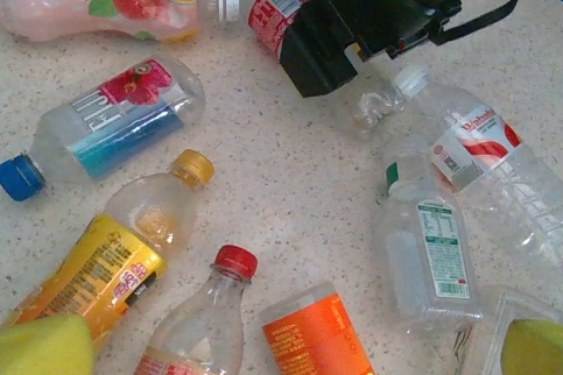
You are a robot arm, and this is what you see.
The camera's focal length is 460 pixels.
The horizontal direction the pink bottle at 150,1 must move in the image to reach the blue cap at 18,175 is left.
To align with the gripper, the blue-capped bottle at 88,135 must be shifted in the image frame to the right.
Considering only the image's vertical axis, the way the pink bottle at 150,1 lies from the blue-capped bottle at 88,135 is up.
The answer for where the blue cap at 18,175 is vertically in the image relative to the pink bottle at 150,1 is down.
